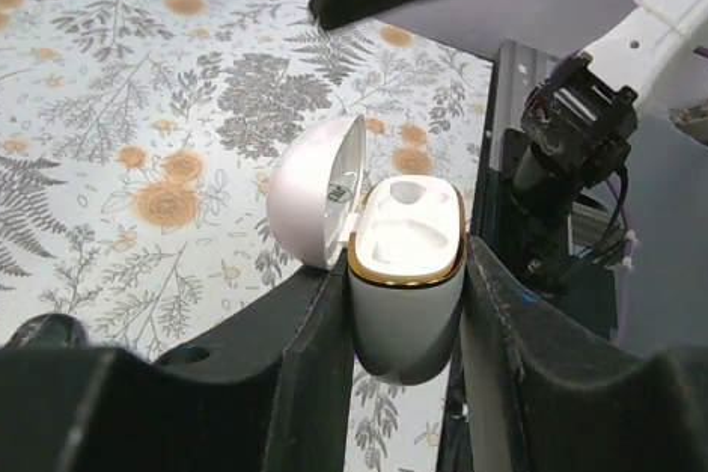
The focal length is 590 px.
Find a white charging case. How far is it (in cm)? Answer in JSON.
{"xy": [404, 240], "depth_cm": 11.7}
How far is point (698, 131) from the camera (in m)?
0.767
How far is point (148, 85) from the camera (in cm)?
52.7
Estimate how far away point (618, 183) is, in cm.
64.1
